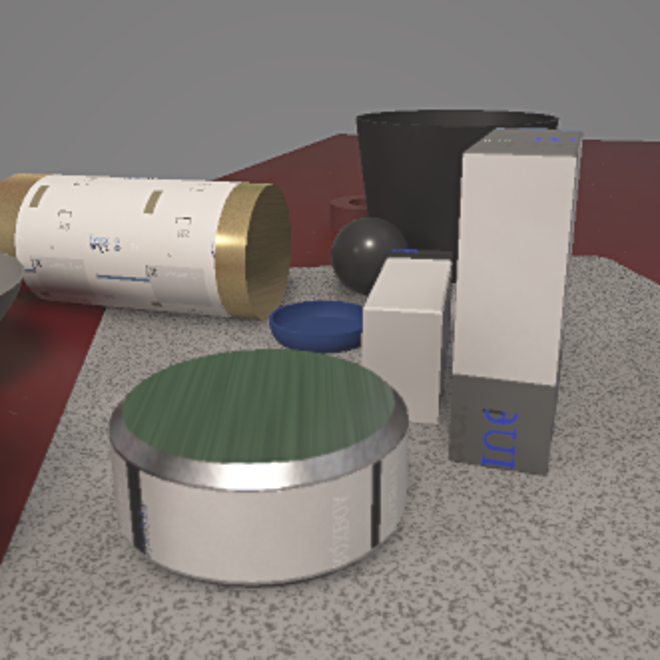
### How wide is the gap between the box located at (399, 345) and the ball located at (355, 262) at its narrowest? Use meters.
0.05

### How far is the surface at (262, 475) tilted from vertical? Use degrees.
46

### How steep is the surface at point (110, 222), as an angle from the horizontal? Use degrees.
59

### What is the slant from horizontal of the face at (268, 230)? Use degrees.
90

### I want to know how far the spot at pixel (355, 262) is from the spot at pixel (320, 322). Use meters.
0.05

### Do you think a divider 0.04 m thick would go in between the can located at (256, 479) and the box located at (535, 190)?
No

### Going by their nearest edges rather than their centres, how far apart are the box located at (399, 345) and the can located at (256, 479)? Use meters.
0.02

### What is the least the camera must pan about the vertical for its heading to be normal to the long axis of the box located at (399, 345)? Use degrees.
79

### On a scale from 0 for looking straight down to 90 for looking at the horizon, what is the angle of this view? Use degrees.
70

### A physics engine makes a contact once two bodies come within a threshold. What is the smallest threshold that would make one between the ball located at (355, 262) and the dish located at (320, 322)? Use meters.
0.03

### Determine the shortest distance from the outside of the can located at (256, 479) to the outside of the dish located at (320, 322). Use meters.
0.08

